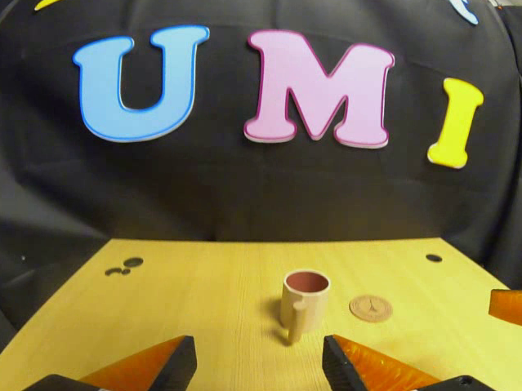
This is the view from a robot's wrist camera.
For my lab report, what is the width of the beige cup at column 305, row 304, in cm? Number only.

7

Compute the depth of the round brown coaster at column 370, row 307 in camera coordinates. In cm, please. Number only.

47

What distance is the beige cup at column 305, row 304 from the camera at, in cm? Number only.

35

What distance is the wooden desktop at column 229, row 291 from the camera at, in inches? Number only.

20

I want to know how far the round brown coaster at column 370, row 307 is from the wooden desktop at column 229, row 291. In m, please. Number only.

0.29

